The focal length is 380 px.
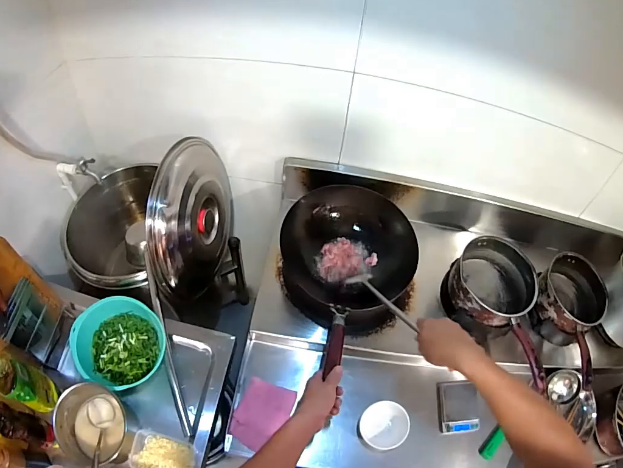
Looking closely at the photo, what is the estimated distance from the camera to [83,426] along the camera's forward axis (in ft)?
2.093

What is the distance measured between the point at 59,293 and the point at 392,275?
0.836 meters

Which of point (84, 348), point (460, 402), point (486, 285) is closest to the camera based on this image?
point (84, 348)

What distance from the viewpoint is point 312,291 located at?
87.9cm

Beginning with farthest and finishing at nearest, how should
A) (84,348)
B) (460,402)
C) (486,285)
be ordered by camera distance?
(486,285)
(460,402)
(84,348)

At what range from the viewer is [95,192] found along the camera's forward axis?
0.947m

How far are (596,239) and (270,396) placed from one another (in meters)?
1.247

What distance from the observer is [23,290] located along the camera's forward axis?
60.2cm

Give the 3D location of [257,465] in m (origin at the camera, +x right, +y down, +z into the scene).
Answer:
(-0.075, 0.324, 0.448)

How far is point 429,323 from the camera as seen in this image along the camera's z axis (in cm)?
55.4

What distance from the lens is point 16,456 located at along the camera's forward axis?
0.470 meters

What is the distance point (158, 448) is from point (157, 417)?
3.04 inches

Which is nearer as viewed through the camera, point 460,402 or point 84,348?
point 84,348

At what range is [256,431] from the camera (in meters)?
0.740

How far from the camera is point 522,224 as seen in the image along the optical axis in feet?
3.753

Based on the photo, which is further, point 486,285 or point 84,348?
point 486,285

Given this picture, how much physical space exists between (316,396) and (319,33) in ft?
2.580

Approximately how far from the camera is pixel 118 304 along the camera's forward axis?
76.9cm

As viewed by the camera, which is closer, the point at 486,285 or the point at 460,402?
the point at 460,402

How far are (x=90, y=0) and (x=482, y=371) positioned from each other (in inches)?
48.31

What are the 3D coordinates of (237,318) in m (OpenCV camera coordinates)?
(-0.329, 0.375, 1.611)

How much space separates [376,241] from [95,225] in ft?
2.635

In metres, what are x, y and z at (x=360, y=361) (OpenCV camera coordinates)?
(0.119, 0.305, 0.860)
